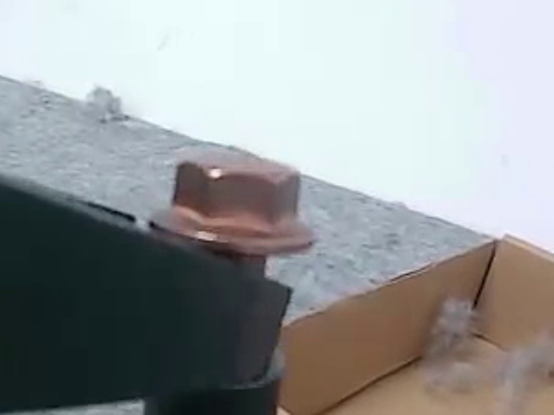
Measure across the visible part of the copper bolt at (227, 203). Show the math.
True span: about 1.8 cm
Endpoints: (173, 190), (303, 222)
Apparent span = sqrt((303 - 173)^2 + (222 - 190)^2) = 134 px
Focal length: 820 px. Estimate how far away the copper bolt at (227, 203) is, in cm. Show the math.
Distance from the camera = focal length * true span / apparent span = 820 * 1.8 / 134 = 11.0 cm
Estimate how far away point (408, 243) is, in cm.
43.0
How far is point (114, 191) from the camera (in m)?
0.444
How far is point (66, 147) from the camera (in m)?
0.490
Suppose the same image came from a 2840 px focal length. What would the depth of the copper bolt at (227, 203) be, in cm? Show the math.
Distance from the camera = focal length * true span / apparent span = 2840 * 1.8 / 134 = 38.1 cm
